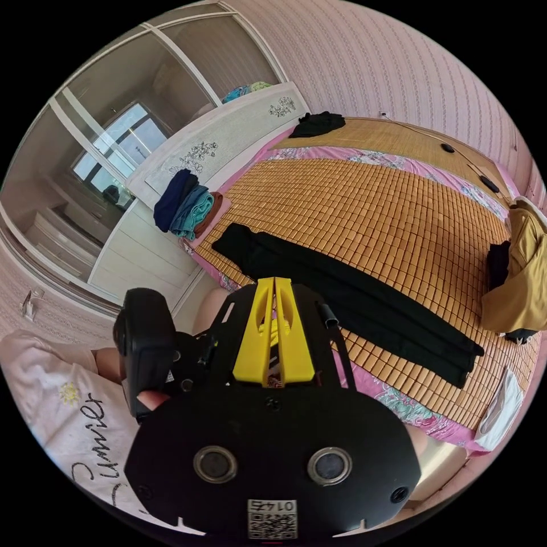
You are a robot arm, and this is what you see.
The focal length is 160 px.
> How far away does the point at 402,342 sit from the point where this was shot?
That's 29.9 cm.
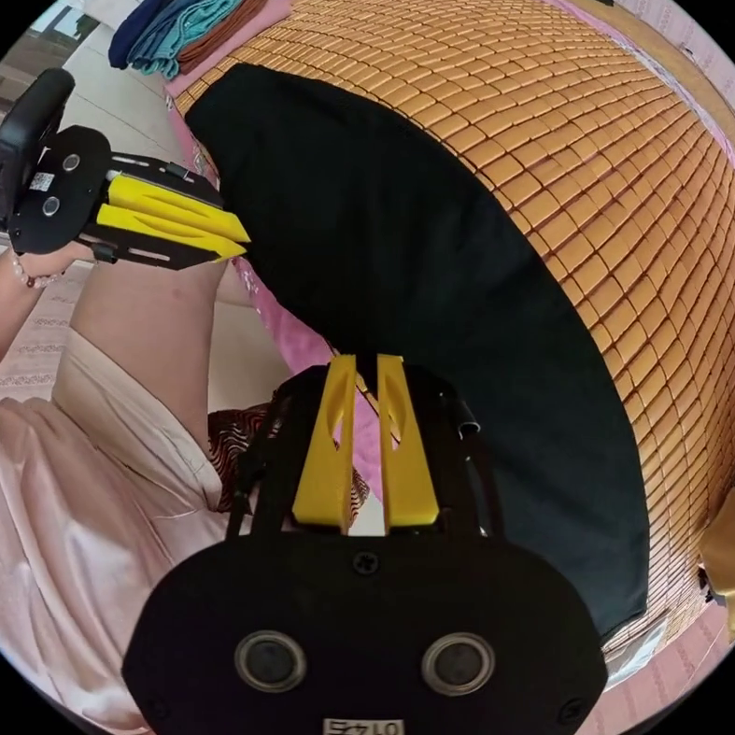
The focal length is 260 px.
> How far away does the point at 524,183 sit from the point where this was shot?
That's 17.8 cm.
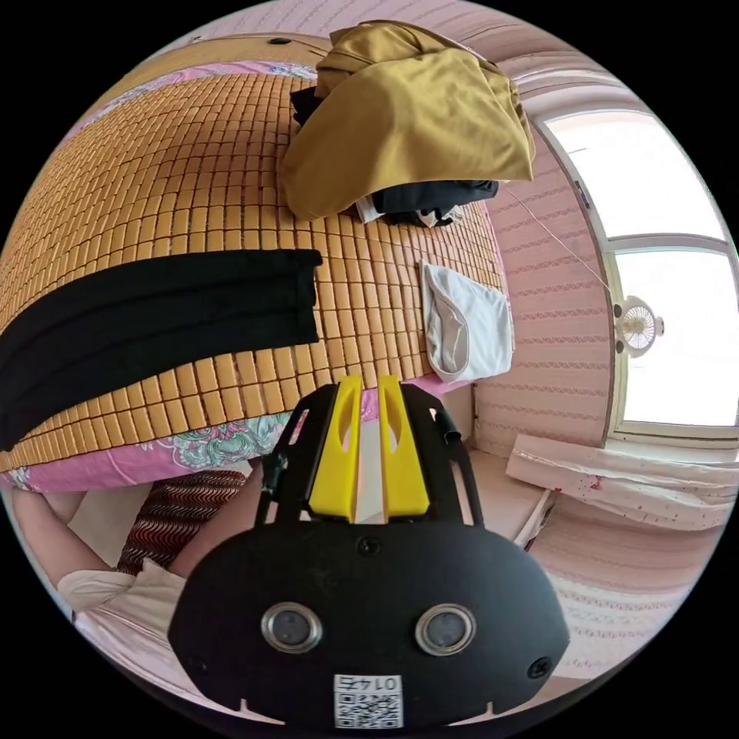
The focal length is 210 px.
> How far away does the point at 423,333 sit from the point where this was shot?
That's 39.0 cm.
